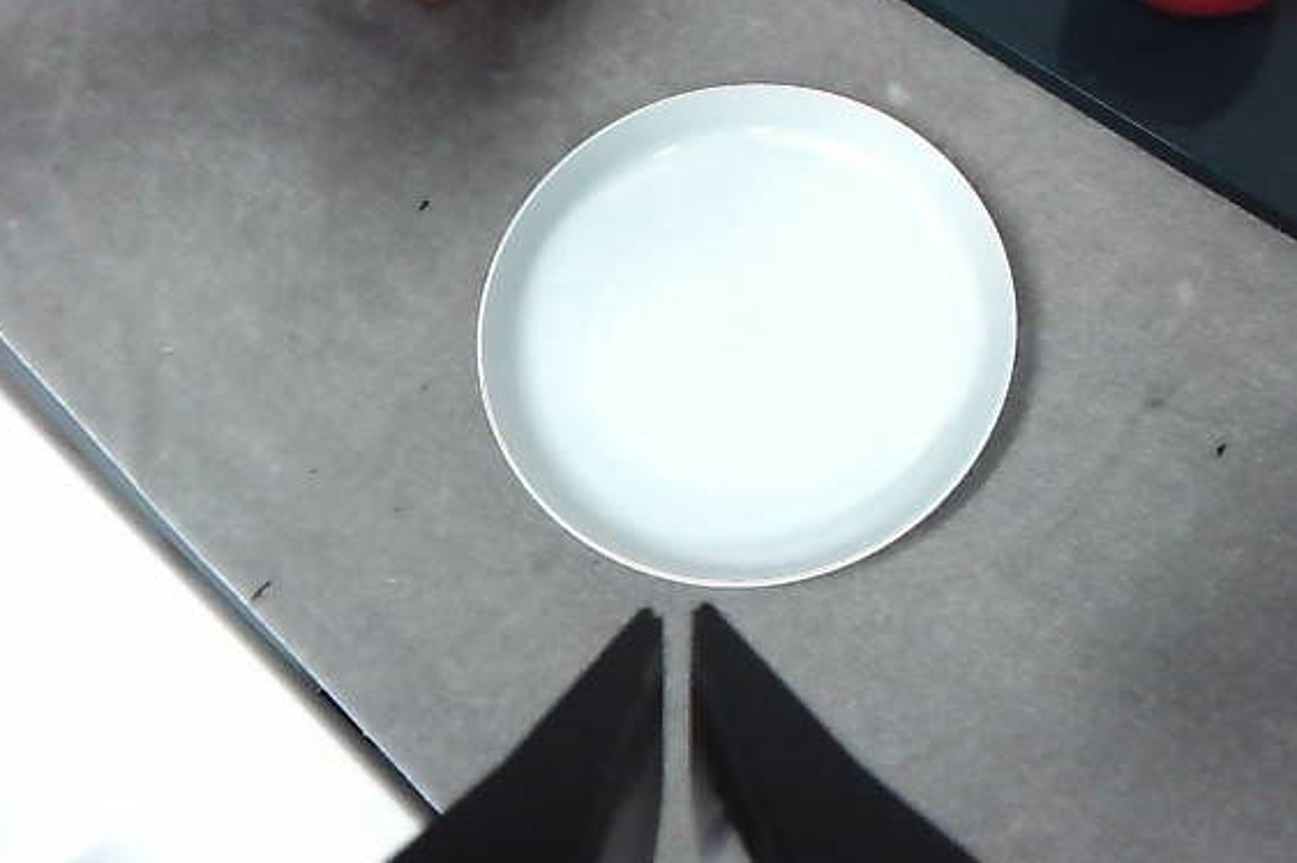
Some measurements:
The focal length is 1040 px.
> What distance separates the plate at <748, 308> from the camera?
37.5 cm
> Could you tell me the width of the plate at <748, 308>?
18.5 cm
